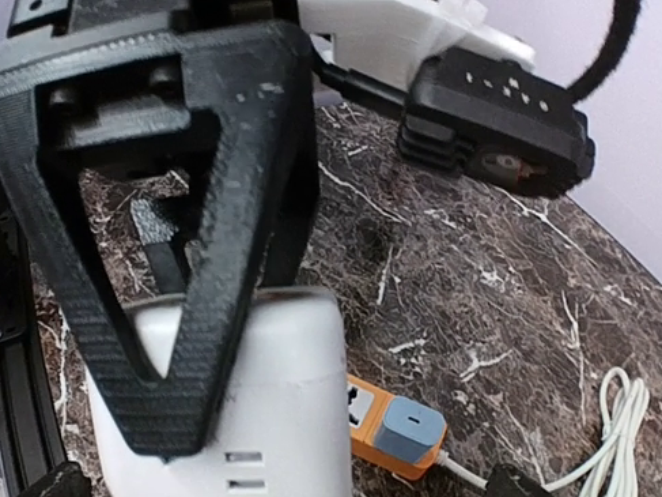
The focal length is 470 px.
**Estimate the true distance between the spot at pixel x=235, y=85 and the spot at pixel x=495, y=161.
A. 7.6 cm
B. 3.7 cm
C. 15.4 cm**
A

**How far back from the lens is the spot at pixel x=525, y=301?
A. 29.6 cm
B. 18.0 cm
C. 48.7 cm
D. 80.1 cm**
C

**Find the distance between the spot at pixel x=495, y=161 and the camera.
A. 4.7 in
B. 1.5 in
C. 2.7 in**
A

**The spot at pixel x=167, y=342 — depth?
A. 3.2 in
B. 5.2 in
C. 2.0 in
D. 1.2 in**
A

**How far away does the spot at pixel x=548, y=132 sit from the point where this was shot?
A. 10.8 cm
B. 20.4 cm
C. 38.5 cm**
A

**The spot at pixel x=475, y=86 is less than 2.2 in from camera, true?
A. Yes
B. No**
B

